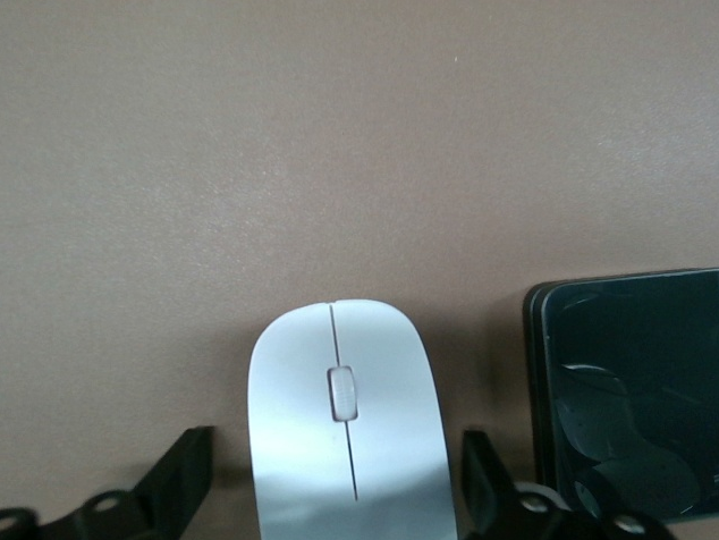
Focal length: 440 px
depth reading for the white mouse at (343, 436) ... 13.1 cm
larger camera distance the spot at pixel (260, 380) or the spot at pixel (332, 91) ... the spot at pixel (332, 91)
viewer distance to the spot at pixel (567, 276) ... 15.9 cm
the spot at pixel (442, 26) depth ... 15.8 cm
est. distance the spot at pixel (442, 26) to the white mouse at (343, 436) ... 14.4 cm
